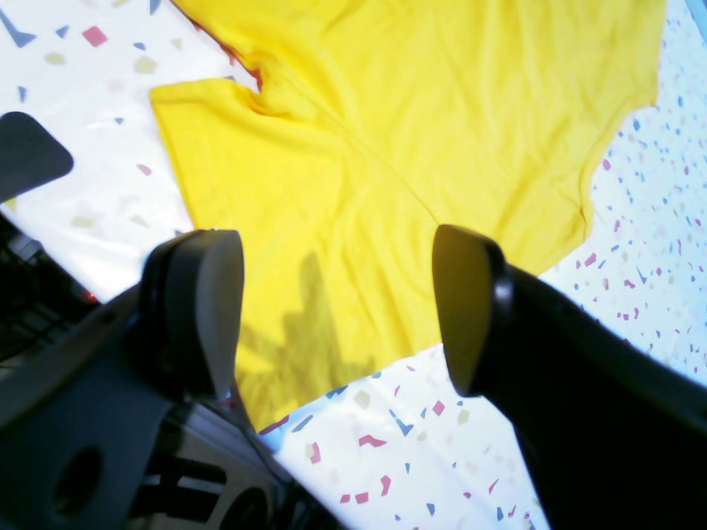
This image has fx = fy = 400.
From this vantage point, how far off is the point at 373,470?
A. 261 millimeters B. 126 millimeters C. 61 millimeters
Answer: A
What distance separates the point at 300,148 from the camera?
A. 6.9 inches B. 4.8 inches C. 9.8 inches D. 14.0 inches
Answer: C
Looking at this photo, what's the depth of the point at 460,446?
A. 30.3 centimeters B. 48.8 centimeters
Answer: A
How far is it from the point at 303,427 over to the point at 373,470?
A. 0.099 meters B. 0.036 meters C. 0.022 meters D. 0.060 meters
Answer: D
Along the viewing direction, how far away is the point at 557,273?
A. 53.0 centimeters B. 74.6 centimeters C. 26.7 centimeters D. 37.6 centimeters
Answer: D
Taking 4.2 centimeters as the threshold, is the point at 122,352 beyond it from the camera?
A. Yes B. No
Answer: A
